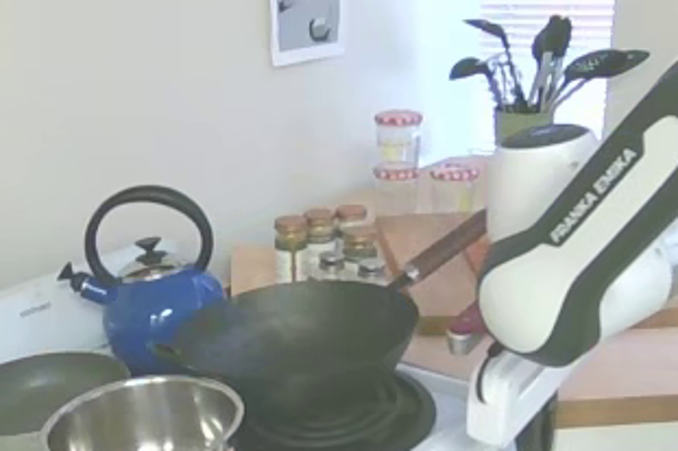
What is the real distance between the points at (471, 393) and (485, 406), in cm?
1.5
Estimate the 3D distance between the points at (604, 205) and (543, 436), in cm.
35.7
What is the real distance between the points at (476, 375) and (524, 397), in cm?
5.3
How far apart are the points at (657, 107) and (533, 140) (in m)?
0.19
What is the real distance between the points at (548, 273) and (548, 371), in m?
0.23
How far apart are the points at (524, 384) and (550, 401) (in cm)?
8.5
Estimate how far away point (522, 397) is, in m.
0.74
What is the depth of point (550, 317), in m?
0.57
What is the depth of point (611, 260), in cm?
52.8
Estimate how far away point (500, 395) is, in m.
0.71
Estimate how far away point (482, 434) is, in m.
0.74
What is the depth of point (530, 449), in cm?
82.5
